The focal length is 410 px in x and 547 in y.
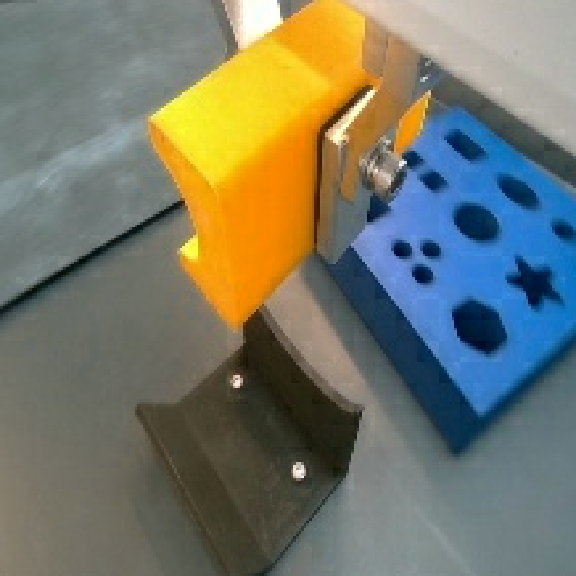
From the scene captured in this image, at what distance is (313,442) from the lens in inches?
12.59

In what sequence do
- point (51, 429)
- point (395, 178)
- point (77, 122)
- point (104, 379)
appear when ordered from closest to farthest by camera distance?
point (395, 178), point (51, 429), point (104, 379), point (77, 122)

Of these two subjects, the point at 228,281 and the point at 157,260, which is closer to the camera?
the point at 228,281

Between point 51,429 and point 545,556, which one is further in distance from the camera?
point 51,429

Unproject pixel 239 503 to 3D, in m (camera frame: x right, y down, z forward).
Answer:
(-0.035, 0.115, 0.295)

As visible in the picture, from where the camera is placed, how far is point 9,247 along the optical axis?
1.249 ft

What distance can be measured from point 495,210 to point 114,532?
390mm

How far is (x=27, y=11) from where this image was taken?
401 mm

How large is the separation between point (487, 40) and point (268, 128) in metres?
0.060

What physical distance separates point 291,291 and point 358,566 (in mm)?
192

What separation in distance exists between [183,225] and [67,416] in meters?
0.187

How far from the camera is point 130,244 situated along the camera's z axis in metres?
0.432

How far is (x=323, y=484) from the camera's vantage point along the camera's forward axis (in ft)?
0.999

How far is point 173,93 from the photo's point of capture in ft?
1.522

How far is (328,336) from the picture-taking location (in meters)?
0.381

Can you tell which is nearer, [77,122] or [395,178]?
[395,178]

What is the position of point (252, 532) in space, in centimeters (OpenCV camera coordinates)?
(-2.5, 12.7, 28.6)

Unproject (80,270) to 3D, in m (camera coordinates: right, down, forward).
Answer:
(-0.209, -0.013, 0.411)

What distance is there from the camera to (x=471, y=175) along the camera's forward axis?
429 millimetres

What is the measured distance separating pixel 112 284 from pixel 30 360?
0.285ft

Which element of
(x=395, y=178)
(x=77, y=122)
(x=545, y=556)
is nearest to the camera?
(x=395, y=178)

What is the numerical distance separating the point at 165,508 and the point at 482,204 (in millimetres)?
351

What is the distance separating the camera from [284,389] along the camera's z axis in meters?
0.331
